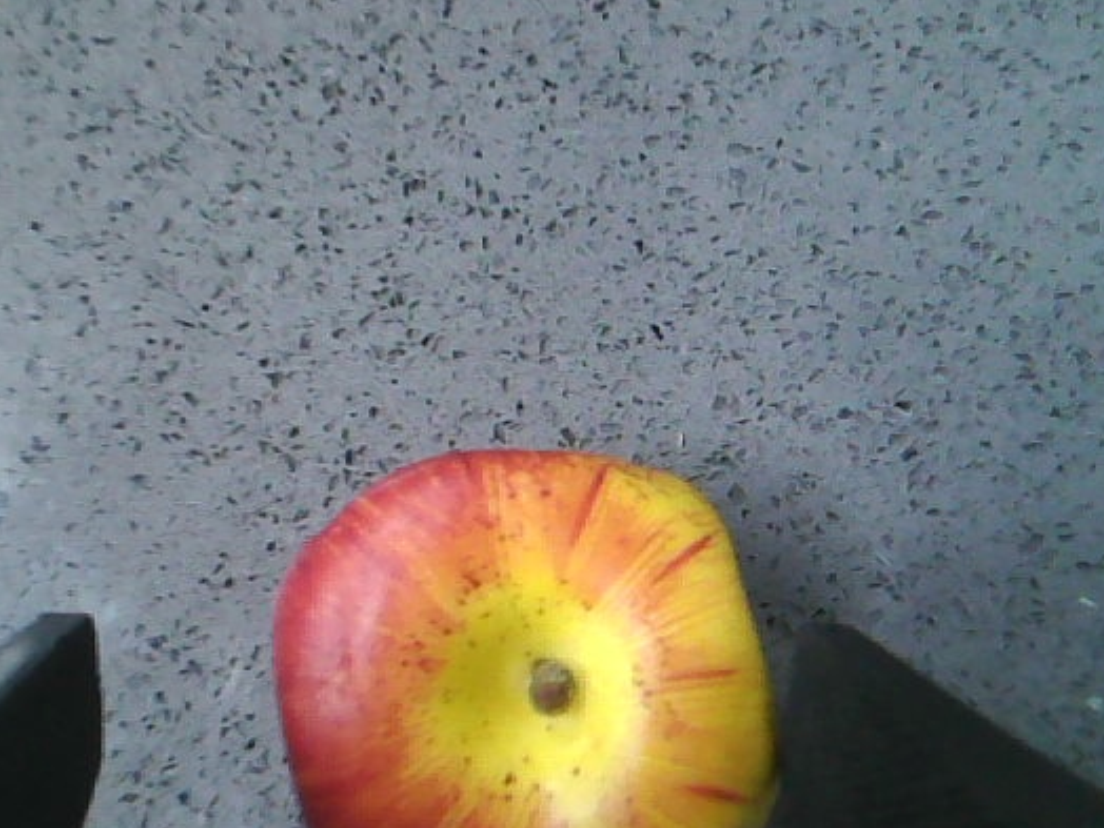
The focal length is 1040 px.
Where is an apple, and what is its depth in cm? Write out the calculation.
Pixel: (527, 698)
Opposite edges: (281, 713), (769, 686)
Size in the image = √((769 − 281)² + (713 − 686)²) = 489 px
Real size ≈ 5.9 cm
Depth = focal length × real size / size in the image = 1040 × 5.9 / 489 = 12.5 cm
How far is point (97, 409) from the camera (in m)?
0.190
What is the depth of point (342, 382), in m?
0.191
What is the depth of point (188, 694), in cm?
18.2
